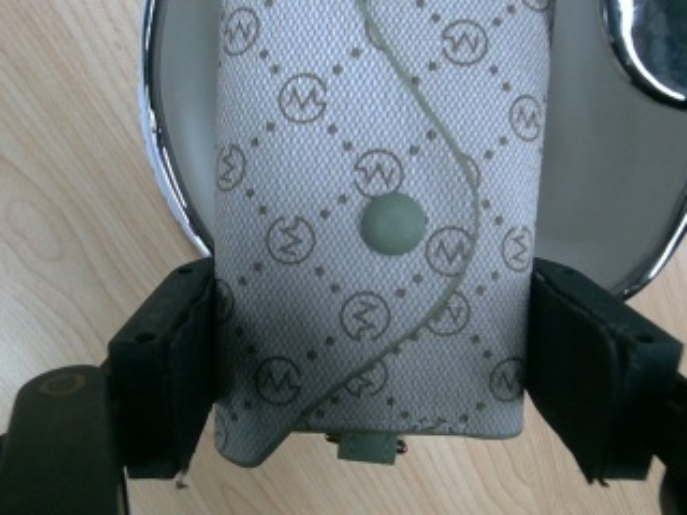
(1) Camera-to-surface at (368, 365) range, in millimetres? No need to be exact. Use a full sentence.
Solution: Judging by eye, the surface at (368, 365) is 83 millimeters from the camera.
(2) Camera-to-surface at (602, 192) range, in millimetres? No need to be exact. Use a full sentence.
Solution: Judging by eye, the surface at (602, 192) is 124 millimeters from the camera.
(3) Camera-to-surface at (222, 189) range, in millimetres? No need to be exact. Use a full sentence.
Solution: Judging by eye, the surface at (222, 189) is 81 millimeters from the camera.
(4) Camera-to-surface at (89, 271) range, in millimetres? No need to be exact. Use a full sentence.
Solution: Judging by eye, the surface at (89, 271) is 172 millimeters from the camera.
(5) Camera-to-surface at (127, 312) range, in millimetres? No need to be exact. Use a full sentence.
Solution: Judging by eye, the surface at (127, 312) is 179 millimeters from the camera.
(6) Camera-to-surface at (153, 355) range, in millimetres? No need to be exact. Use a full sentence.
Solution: Judging by eye, the surface at (153, 355) is 63 millimeters from the camera.
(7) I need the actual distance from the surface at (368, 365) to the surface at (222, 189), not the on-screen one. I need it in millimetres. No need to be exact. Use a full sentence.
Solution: Measured point to point, the surface at (368, 365) and the surface at (222, 189) are 40 millimeters apart.
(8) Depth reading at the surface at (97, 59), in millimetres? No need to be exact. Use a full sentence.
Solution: Looking through the camera, the surface at (97, 59) is about 158 millimeters away.
